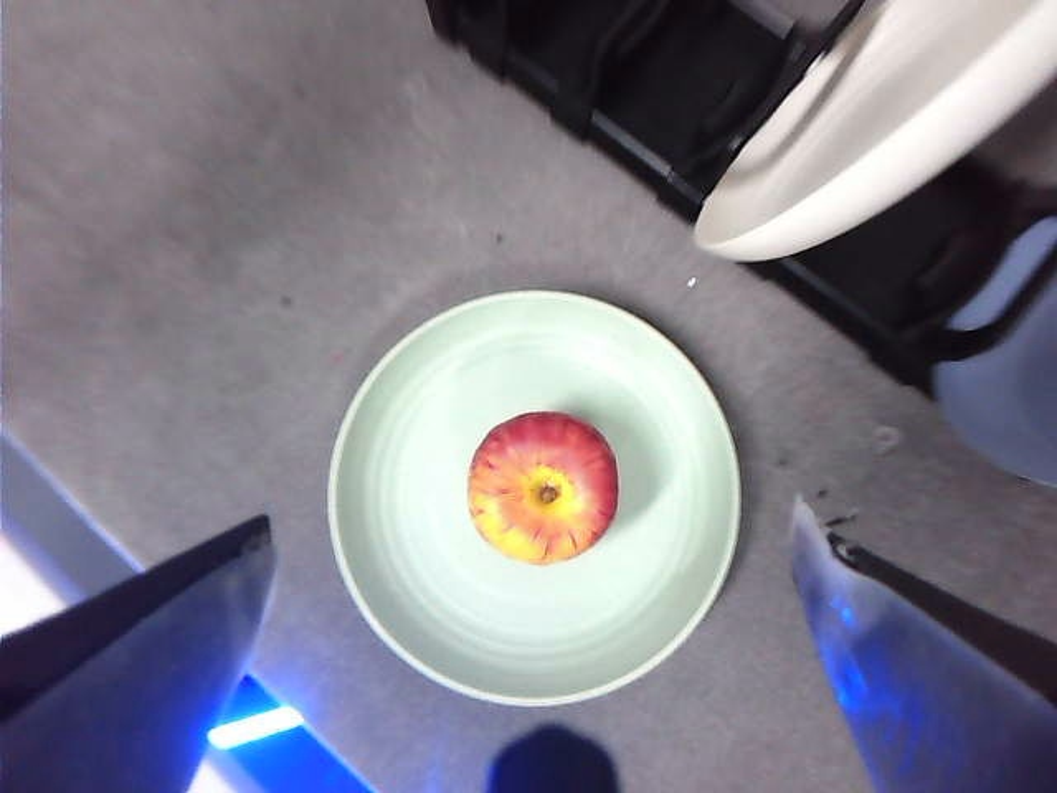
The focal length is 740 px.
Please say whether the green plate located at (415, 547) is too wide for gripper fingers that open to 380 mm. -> no
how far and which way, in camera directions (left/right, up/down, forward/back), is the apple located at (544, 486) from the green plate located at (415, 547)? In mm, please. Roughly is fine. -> right 65 mm, up 38 mm, back 54 mm
